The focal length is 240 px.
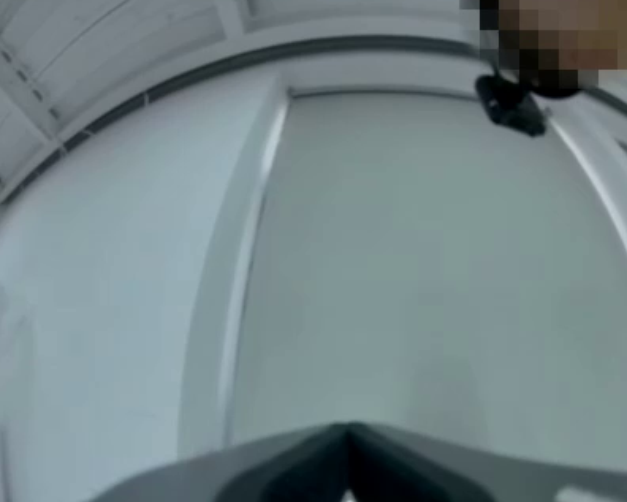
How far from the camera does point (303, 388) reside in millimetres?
498

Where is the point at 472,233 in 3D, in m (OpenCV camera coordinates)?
(0.484, -0.073, 0.652)

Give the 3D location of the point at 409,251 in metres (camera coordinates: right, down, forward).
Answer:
(0.272, -0.007, 0.653)

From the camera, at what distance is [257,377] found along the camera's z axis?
533 mm

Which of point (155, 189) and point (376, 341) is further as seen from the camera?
point (155, 189)

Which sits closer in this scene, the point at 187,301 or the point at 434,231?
the point at 187,301

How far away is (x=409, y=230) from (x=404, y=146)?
439mm

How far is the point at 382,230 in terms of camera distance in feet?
2.32

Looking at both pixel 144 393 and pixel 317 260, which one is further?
pixel 317 260

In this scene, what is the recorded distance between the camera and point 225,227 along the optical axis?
0.66 metres

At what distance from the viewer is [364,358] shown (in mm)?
511

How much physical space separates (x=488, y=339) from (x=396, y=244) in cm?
36.3

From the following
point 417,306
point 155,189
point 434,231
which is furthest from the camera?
point 155,189

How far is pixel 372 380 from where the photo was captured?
47.8 cm

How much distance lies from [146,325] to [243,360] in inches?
9.82

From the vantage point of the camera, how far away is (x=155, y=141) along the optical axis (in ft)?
3.29

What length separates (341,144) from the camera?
977 mm

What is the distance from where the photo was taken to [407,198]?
0.76 m

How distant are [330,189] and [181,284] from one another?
21.89 inches

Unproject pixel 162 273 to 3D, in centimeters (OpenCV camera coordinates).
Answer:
(-37.6, 4.1, 55.6)

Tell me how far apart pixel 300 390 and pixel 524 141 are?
1431 millimetres

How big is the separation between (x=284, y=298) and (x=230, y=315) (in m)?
0.15

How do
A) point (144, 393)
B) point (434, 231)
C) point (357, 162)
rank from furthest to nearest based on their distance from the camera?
point (357, 162)
point (434, 231)
point (144, 393)
